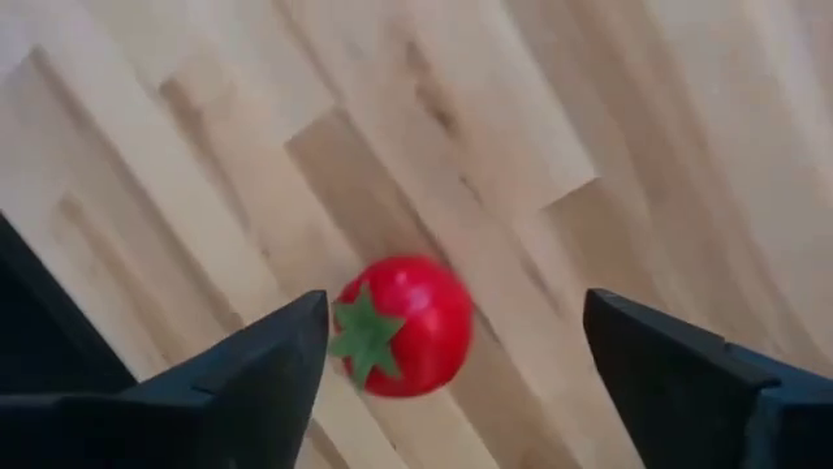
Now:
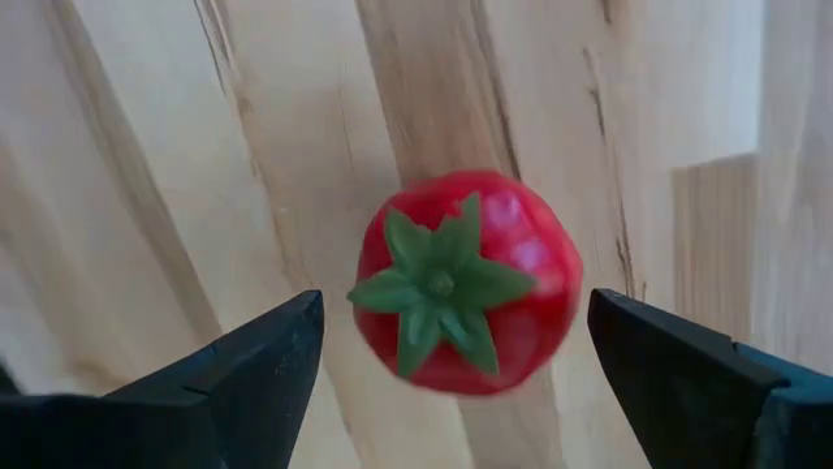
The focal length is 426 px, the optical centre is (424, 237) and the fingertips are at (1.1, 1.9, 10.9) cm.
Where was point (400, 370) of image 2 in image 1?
[360, 387]
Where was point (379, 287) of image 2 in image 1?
[337, 343]
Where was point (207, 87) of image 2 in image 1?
[243, 248]
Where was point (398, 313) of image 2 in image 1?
[351, 355]
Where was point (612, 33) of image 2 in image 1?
[459, 142]
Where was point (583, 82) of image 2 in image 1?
[455, 176]
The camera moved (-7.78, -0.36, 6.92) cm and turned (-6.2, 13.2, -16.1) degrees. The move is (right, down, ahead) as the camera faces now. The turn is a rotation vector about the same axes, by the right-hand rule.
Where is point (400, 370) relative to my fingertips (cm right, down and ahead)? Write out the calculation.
Match in image 1: (360, 387)
Lens distortion: small
Corrected for the turn = (360, 387) rotated by (6.2, -13.2, 16.1) degrees = (223, 308)
Parallax in x = 223 - 400 = -177 px
Pixels from centre = 223 - 424 = -201 px
Depth = (focal length × move right - pixels from centre × move ahead) / parallax = (426 × (-7.78) - (-201) × 6.92) / (-177) = (-3314.28 - (-1390.92)) / (-177) = -1923.36 / (-177) = 10.9 cm
Right of the camera = (x - centre x) × depth / focal length = (400 - 424) × 10.9 / 426 = -0.6 cm
Down from the camera = (y - centre y) × depth / focal length = (370 - 237) × 10.9 / 426 = 3.4 cm
Offset = (right, down, depth) - fingertips = (-0.6, 3.4, 10.9) - (1.1, 1.9, 10.9) = (-1.7, 1.5, 0.0) cm
Between the fingers? maybe
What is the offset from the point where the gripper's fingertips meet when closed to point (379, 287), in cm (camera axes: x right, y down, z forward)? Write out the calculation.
Match in image 1: (337, 343)
Lens distortion: small
Corrected for the turn = (337, 343) rotated by (6.2, -13.2, 16.1) degrees = (209, 258)
Parallax in x = 209 - 379 = -170 px
Pixels from centre = 209 - 424 = -215 px
Depth = (focal length × move right - pixels from centre × move ahead) / parallax = (426 × (-7.78) - (-215) × 6.92) / (-170) = (-3314.28 - (-1487.8)) / (-170) = -1826.48 / (-170) = 10.7 cm
Right of the camera = (x - centre x) × depth / focal length = (379 - 424) × 10.7 / 426 = -1.1 cm
Down from the camera = (y - centre y) × depth / focal length = (287 - 237) × 10.7 / 426 = 1.3 cm
Offset = (right, down, depth) - fingertips = (-1.1, 1.3, 10.7) - (1.1, 1.9, 10.9) = (-2.2, -0.6, -0.2) cm
Between the fingers? maybe
